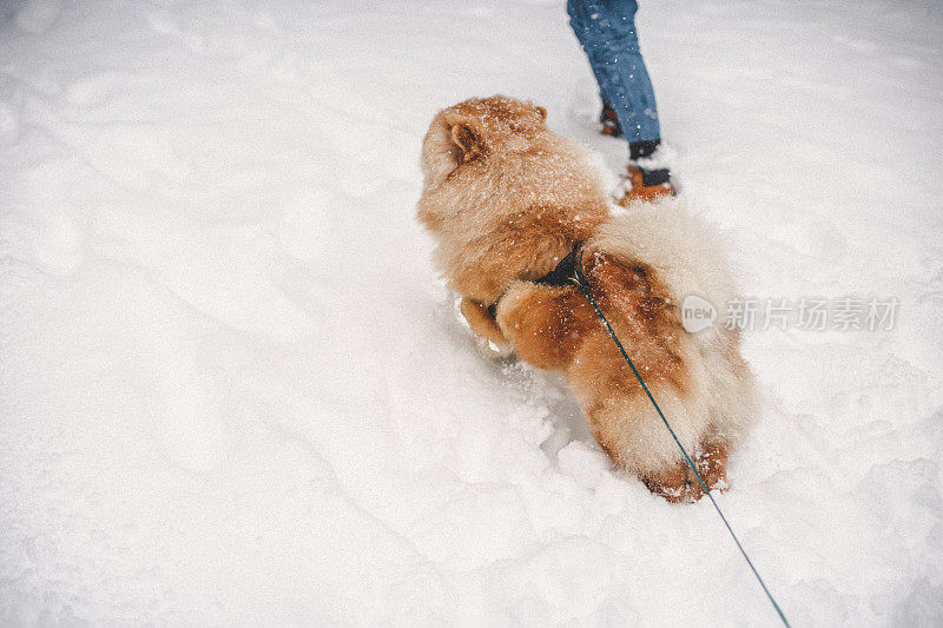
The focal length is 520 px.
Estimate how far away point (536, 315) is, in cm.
87.0
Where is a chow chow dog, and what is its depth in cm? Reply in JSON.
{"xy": [630, 272], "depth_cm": 81.7}
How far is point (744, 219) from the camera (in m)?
1.35
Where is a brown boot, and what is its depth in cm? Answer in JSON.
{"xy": [646, 185], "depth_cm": 138.7}
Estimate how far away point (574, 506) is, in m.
0.84
